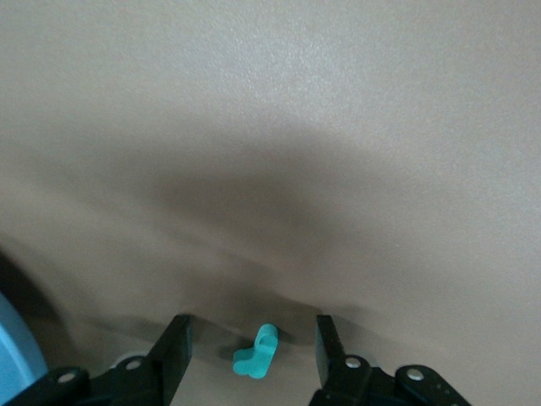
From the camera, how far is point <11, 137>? About 131 mm from the camera.
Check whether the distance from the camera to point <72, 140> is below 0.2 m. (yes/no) Yes
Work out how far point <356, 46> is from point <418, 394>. It's about 120 mm.
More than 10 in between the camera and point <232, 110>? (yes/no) No
